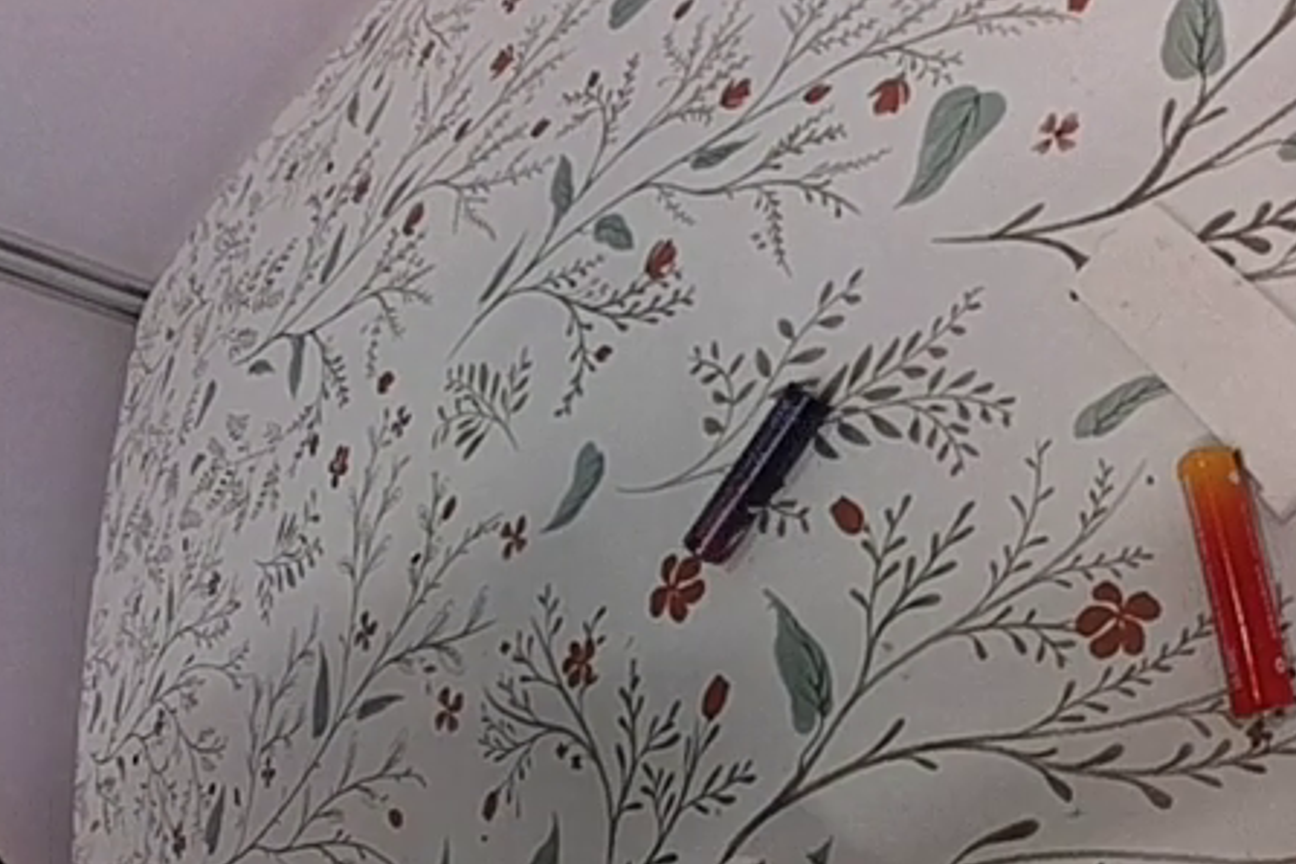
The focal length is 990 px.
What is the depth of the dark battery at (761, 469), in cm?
22.1
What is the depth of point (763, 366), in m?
0.226
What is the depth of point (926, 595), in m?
0.184
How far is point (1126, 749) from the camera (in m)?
0.149
